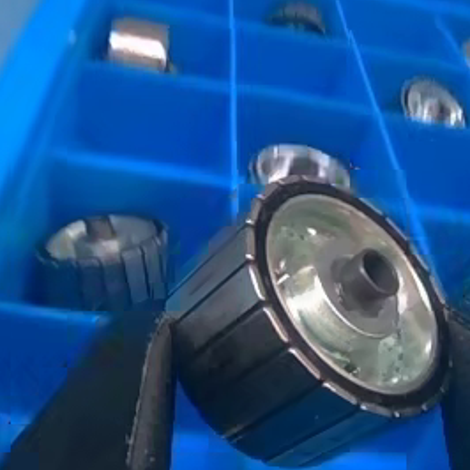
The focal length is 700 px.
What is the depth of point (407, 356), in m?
0.092
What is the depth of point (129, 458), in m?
0.067
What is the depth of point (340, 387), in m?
0.083
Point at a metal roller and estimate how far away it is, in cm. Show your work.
Location: (313, 333)
Edge pixels: (247, 213), (359, 437)
Apparent size = √((359 − 247)² + (437 − 213)²) = 250 px
Physical size ≈ 3.3 cm
Depth = focal length × physical size / apparent size = 700 × 3.3 / 250 = 9.2 cm
